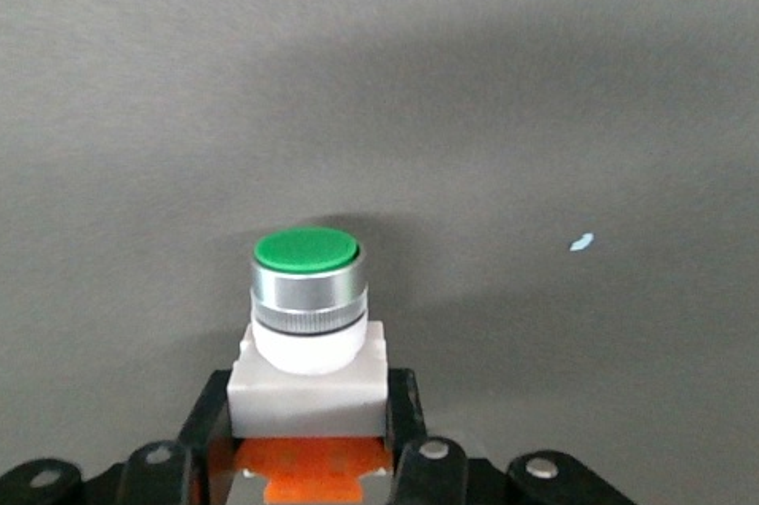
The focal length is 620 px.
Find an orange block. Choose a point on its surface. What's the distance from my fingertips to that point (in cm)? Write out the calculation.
Where the fingertips would meet: at (313, 431), depth ≈ 16.4 cm
Orange block: at (307, 470), depth ≈ 14.7 cm
Forward = object depth - fingertip depth = 14.7 - 16.4 = -1.7 cm
Right of the fingertips ≈ 0.0 cm
Down from the fingertips ≈ 0.3 cm
Distance = √(forward² + right² + down²) = √((-1.7)² + 0.0² + 0.3²) = 1.7 cm
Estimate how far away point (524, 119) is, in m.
0.165
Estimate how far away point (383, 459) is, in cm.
14.6
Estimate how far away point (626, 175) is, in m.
0.169
